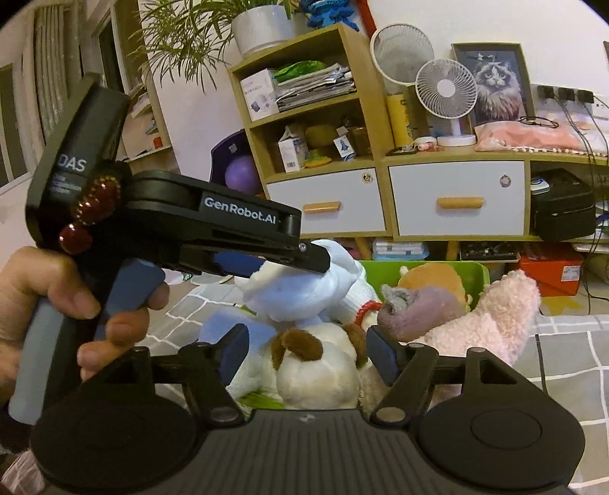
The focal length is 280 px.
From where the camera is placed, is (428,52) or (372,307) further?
(428,52)

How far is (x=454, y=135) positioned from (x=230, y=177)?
80.8cm

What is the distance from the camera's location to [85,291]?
0.10 m

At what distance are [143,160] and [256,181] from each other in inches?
34.18

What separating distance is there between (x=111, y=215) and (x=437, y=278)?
0.822 ft

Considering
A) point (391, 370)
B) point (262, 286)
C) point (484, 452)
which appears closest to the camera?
point (484, 452)

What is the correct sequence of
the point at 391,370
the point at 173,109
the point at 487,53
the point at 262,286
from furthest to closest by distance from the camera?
the point at 173,109
the point at 487,53
the point at 262,286
the point at 391,370

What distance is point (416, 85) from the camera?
0.67 meters

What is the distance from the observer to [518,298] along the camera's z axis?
11.5 centimetres

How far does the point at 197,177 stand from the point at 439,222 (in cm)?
125.9

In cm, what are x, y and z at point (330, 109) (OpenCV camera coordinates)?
(8.6, -55.0, 90.3)

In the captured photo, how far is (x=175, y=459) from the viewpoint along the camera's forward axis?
0.04m

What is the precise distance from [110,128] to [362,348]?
0.20 meters

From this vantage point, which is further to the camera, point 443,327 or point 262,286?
point 262,286

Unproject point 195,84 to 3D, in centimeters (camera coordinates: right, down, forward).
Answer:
(-53.8, -87.4, 110.3)

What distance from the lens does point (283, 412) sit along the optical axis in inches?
2.23

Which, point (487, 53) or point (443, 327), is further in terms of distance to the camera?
point (487, 53)

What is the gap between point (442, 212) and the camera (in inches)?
26.93

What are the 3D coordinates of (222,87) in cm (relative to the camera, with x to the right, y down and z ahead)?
(-37.5, -79.1, 105.1)

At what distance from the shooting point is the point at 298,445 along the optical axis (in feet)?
0.15

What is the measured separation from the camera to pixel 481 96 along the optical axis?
26.17 inches

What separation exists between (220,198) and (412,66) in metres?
0.91

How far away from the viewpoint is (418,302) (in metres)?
0.19
